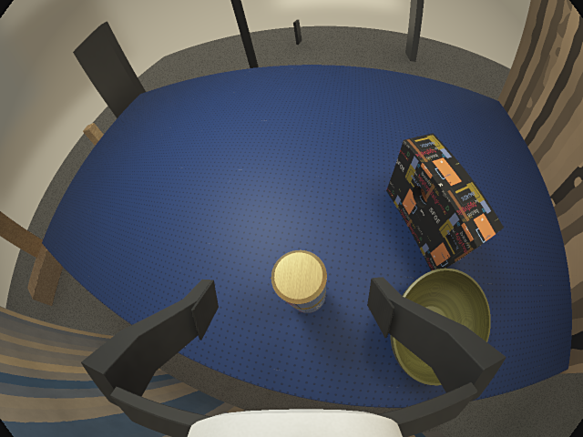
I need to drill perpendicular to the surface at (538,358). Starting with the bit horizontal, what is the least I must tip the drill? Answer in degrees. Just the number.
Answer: 90
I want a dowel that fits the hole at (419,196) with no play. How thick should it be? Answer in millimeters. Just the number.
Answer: 34
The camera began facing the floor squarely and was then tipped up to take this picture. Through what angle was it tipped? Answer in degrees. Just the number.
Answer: 29
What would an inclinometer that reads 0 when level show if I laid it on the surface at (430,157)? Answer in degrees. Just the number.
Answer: 0
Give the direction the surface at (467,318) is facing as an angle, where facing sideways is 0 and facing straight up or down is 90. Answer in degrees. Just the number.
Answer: 45
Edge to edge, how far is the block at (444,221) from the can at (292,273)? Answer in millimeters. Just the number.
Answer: 173
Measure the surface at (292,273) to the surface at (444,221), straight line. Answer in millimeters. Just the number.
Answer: 207
